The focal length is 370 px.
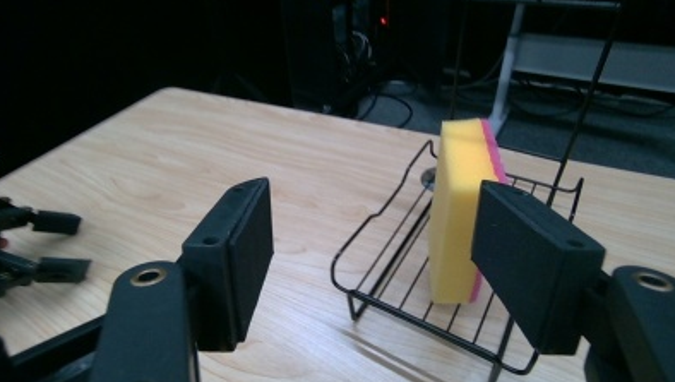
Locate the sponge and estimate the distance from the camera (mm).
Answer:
(459,213), 204 mm

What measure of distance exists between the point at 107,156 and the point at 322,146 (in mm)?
315

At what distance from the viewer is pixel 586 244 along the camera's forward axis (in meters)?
0.067

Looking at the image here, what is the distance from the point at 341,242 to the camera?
0.364 metres

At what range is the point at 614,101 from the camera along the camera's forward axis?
170.4 centimetres

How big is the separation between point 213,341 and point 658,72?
1732 mm

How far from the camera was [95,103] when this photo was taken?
41.80 inches

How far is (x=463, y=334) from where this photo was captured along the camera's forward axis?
279 millimetres

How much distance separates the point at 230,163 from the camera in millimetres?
488

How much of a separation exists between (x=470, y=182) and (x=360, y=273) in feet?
0.545

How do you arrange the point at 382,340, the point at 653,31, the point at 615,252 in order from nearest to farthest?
1. the point at 382,340
2. the point at 615,252
3. the point at 653,31

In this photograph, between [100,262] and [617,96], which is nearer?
[100,262]

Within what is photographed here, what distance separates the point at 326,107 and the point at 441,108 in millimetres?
554

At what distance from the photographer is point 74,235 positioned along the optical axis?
41.4 cm

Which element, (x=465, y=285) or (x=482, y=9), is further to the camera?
(x=482, y=9)

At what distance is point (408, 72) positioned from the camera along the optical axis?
1.957 m

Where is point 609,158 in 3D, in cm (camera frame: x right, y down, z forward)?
(104.5, -12.5, 141.0)

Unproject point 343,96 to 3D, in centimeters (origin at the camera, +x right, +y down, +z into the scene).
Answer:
(2.9, -44.3, 175.8)
